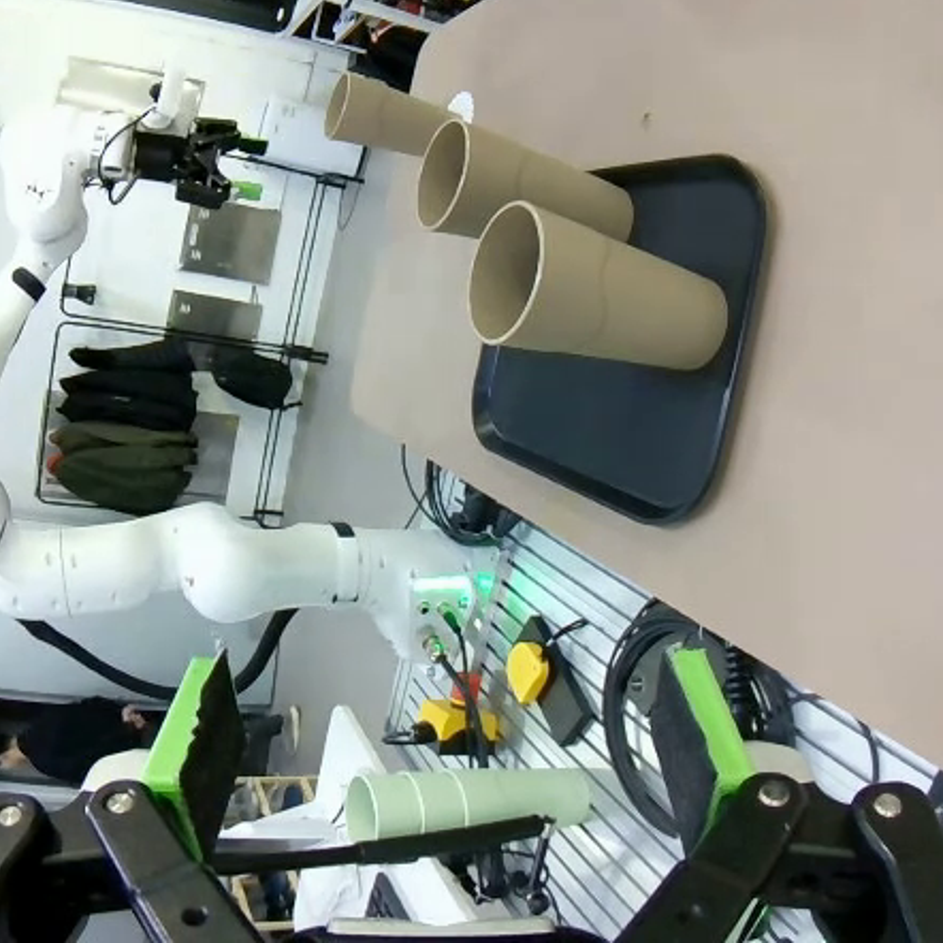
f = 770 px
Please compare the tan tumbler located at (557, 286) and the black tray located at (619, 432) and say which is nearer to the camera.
tan tumbler
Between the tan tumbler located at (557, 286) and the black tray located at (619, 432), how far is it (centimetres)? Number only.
20.0
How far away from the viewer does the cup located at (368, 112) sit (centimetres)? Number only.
84.2
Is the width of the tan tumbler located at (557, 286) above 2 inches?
Yes
